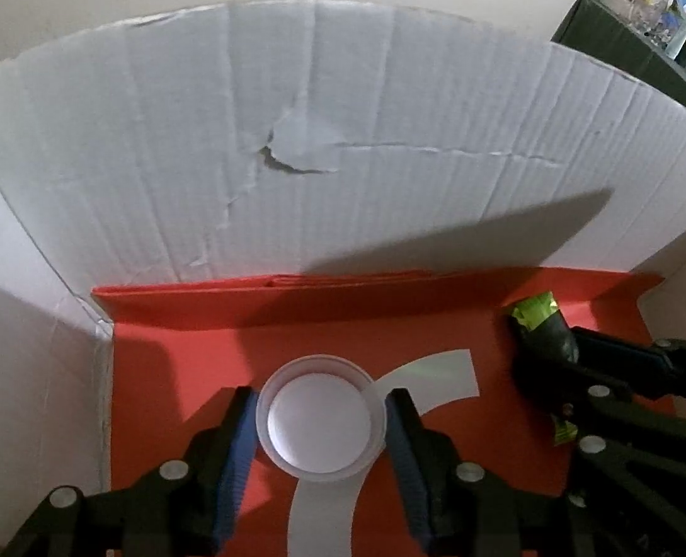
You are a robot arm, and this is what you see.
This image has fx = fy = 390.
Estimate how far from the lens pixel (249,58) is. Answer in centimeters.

6.4

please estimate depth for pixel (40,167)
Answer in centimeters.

6.6

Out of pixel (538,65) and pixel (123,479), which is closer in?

pixel (538,65)

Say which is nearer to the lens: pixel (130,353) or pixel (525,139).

pixel (525,139)

